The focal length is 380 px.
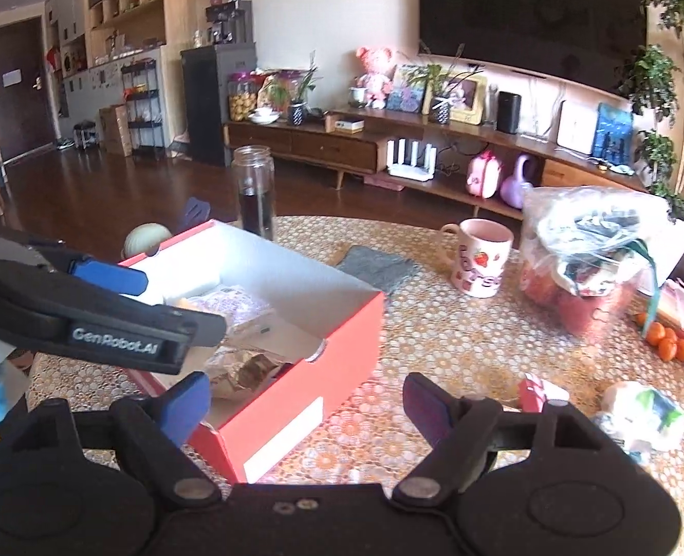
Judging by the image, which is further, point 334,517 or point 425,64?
point 425,64

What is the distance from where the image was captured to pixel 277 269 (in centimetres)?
45.5

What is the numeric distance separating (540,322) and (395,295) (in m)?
0.220

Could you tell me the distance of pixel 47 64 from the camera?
3289 millimetres

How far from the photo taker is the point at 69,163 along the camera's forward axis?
312.1 centimetres

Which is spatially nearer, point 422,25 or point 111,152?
point 422,25

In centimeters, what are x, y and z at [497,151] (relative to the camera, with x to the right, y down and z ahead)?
(76.4, -60.9, 168.7)

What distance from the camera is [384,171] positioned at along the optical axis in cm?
201.7

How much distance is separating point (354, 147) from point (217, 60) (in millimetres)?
1137

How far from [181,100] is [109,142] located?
109.8 cm

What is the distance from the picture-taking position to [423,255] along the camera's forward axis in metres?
0.642

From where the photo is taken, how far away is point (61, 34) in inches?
119.81

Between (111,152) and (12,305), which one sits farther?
(111,152)

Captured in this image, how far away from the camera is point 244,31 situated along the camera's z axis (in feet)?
7.281

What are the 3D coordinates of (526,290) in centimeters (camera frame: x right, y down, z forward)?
(27.7, 1.8, 52.8)

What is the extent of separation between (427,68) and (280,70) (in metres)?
0.969

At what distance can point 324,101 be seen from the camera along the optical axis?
7.396ft
